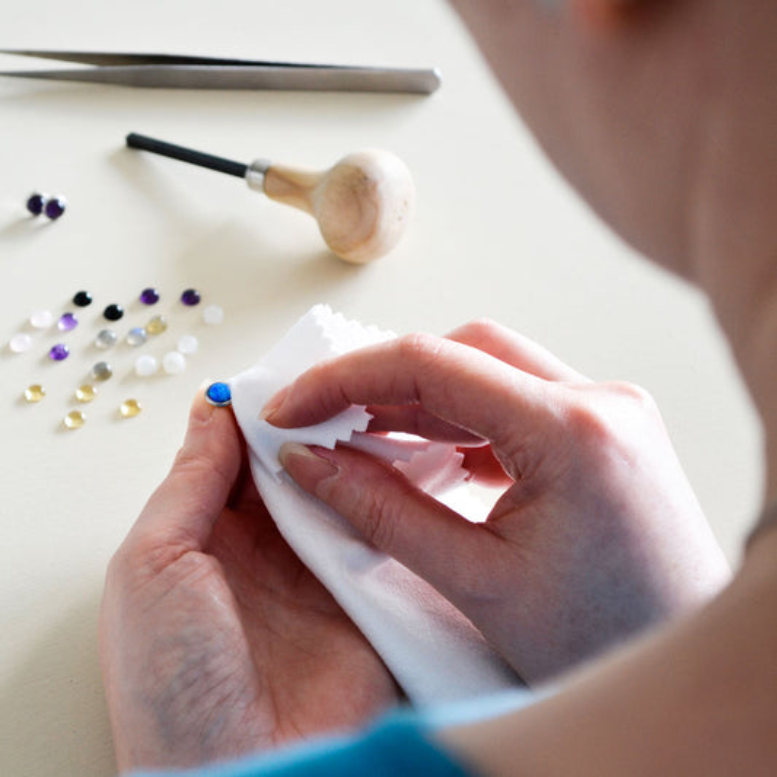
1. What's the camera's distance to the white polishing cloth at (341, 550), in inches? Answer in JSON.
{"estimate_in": 17.9}
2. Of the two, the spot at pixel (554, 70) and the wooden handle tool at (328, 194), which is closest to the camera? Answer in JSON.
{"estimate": "spot at pixel (554, 70)"}
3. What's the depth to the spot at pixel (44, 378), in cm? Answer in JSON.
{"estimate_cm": 53.0}
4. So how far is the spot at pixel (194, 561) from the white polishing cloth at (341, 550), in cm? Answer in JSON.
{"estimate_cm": 4.5}
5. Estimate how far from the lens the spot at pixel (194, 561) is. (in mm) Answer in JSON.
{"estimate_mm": 449}
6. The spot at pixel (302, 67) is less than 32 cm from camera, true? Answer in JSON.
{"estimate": false}
